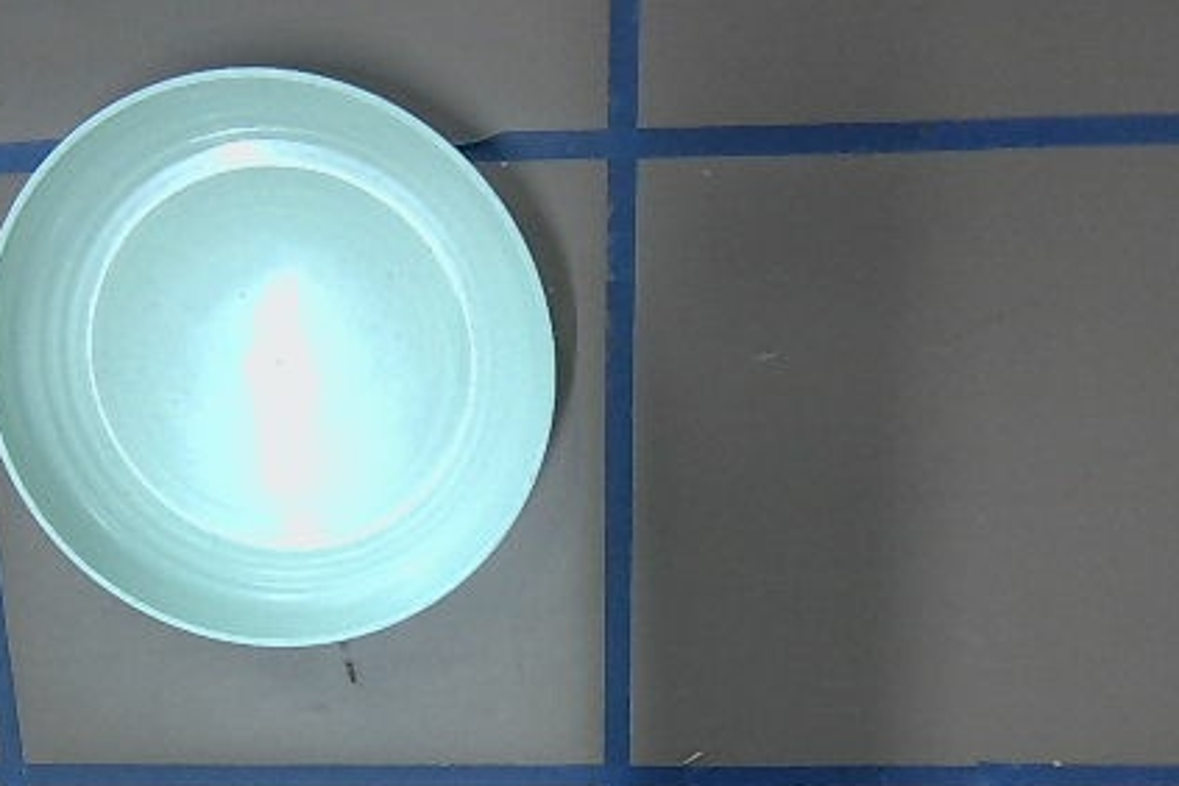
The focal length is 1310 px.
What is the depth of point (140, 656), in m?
0.499
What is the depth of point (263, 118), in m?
0.427
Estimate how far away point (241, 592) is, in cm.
47.1
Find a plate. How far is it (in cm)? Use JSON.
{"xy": [268, 369], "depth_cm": 45.9}
